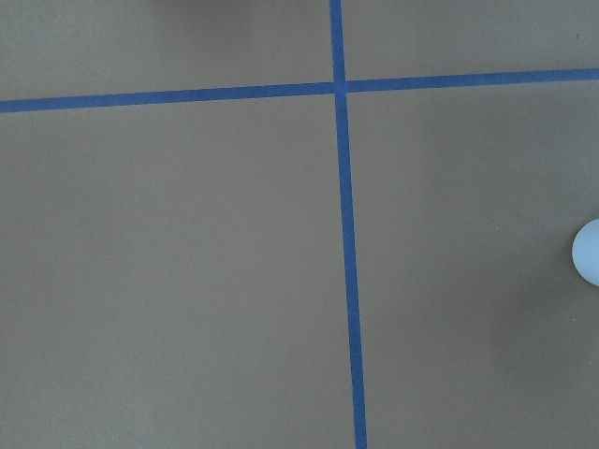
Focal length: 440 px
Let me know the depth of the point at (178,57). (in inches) approx. 14.4in
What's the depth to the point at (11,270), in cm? approx. 36.6cm
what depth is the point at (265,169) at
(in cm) approx. 36.7cm
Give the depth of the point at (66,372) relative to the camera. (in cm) approx. 36.7cm
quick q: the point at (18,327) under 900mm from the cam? yes
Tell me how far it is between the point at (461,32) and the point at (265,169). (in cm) approx. 20.2cm
